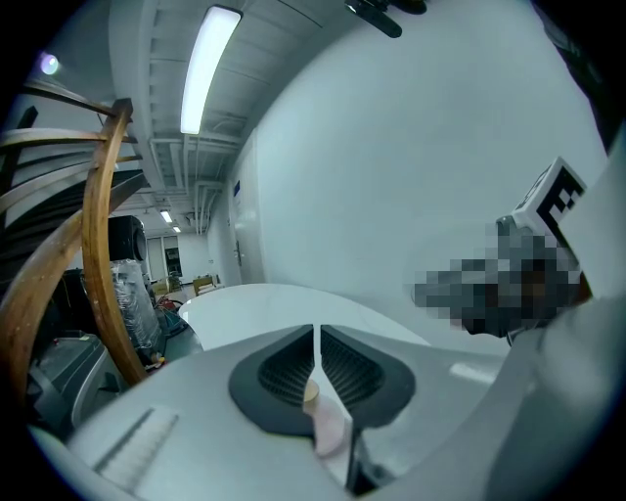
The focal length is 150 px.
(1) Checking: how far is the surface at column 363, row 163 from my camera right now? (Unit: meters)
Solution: 0.460
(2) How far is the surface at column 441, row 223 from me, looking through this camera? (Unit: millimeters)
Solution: 323
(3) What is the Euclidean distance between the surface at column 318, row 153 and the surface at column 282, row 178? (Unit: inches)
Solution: 12.3
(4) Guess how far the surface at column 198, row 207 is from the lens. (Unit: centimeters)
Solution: 256.9
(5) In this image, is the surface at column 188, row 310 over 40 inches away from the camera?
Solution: No.
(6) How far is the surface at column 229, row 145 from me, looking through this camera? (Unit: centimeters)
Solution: 132.3
